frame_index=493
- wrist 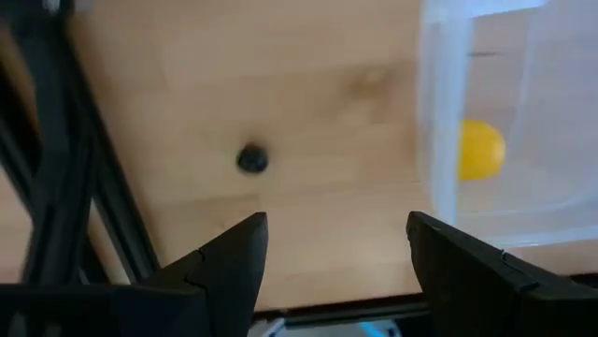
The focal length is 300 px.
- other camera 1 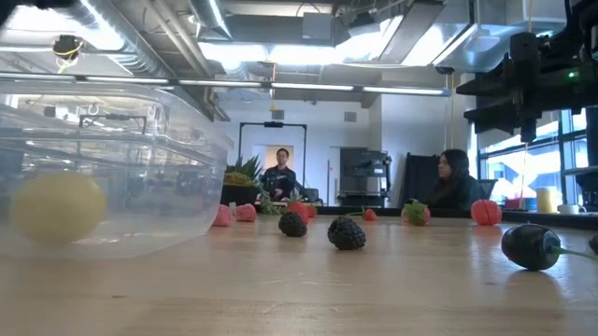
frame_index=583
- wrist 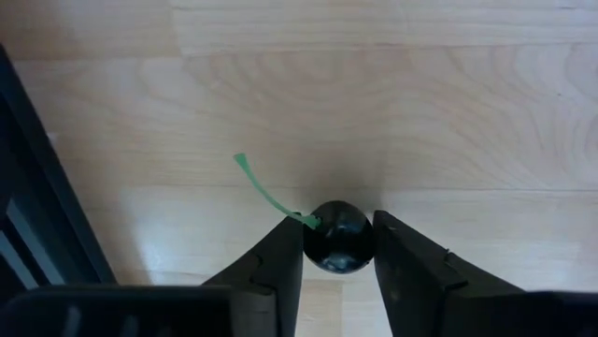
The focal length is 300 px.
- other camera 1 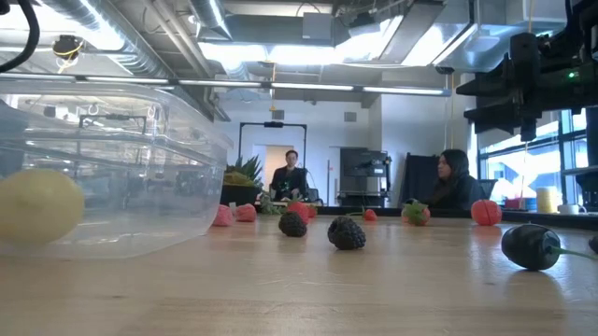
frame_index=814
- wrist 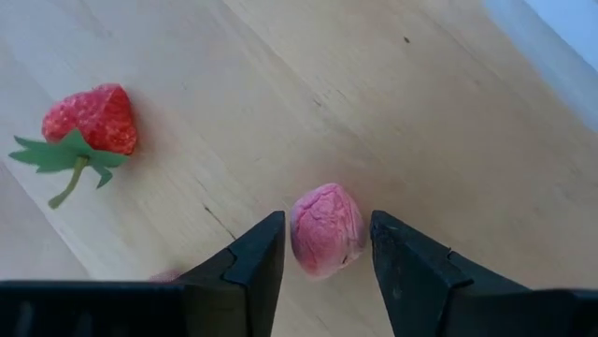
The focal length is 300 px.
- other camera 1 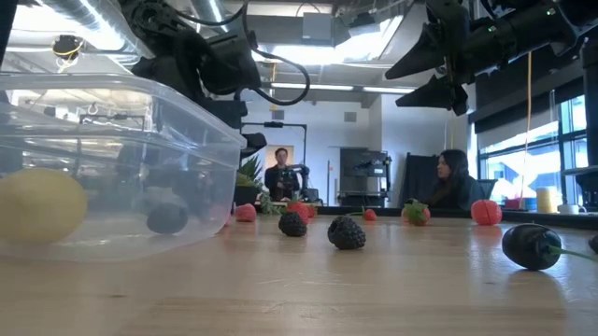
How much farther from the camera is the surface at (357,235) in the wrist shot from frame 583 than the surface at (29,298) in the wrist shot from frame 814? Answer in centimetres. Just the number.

6.0

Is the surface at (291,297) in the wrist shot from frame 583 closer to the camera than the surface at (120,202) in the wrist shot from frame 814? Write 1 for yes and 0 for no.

1

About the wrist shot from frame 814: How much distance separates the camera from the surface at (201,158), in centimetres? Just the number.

13.0

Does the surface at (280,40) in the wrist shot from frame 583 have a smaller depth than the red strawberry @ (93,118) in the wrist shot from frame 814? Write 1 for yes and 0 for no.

1

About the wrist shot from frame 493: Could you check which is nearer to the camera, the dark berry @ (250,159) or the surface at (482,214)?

dark berry @ (250,159)

